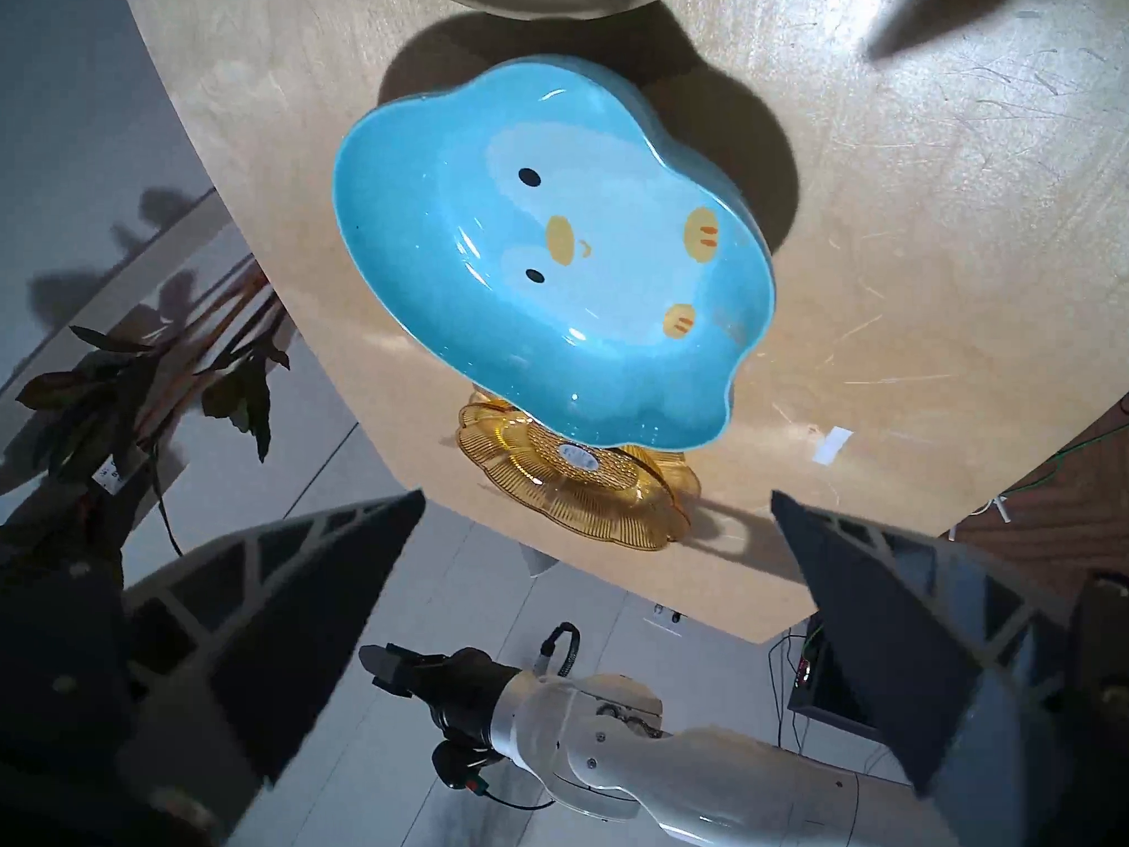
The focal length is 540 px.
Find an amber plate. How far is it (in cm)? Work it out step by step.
Location: (614, 496)
Endpoints: (457, 440), (685, 510)
Apparent span = √((685 - 457)² + (510 - 440)²) = 239 px
Physical span ≈ 21.5 cm
Distance = focal length · physical span / apparent span = 540 · 21.5 / 239 = 48.6 cm
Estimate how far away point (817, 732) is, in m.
2.024
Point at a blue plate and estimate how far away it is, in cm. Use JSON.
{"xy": [525, 217], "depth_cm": 28.5}
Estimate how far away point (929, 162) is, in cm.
18.3
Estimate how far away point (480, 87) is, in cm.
18.3
